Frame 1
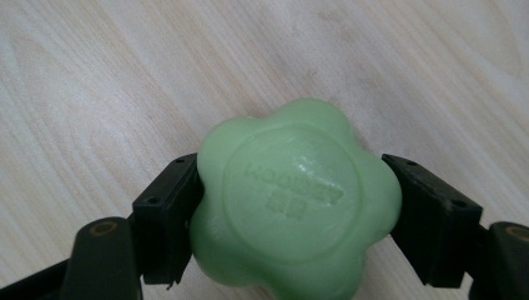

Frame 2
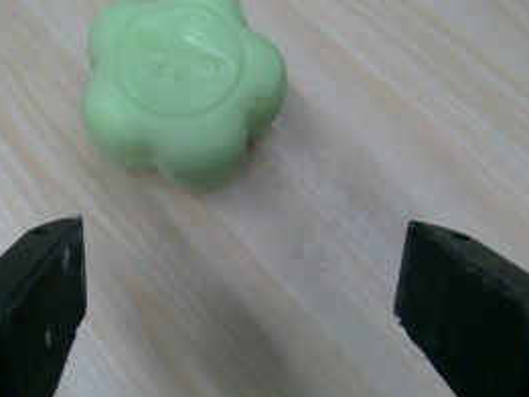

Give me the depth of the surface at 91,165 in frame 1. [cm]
11.8
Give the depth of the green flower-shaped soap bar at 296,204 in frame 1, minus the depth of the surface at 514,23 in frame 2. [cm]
-12.8
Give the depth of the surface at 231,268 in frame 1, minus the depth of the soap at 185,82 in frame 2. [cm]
-5.6
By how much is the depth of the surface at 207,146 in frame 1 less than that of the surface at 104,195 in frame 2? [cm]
7.1
